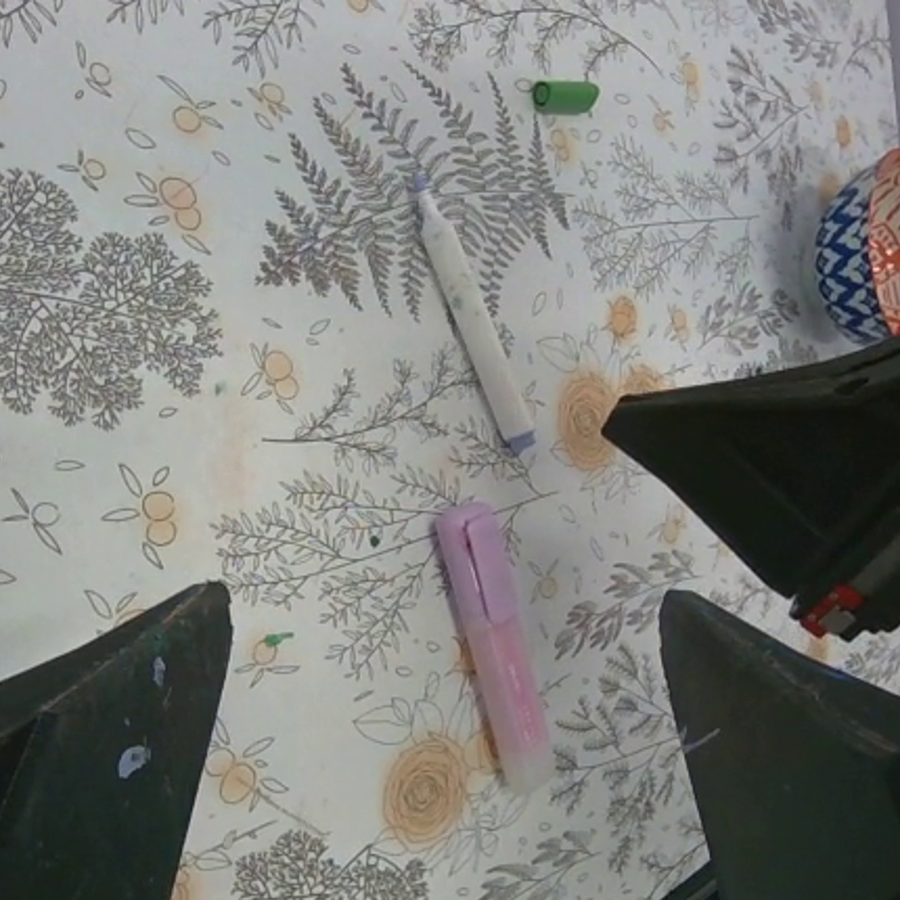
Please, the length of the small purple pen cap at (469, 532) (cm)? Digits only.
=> 11.8
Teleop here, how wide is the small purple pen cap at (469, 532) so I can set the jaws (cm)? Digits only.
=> 2.0
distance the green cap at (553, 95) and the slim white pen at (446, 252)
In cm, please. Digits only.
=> 9.2
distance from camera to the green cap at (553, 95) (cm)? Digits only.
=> 34.3
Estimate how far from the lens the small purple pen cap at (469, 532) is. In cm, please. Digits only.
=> 30.0
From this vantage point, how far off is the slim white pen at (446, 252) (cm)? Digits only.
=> 31.6
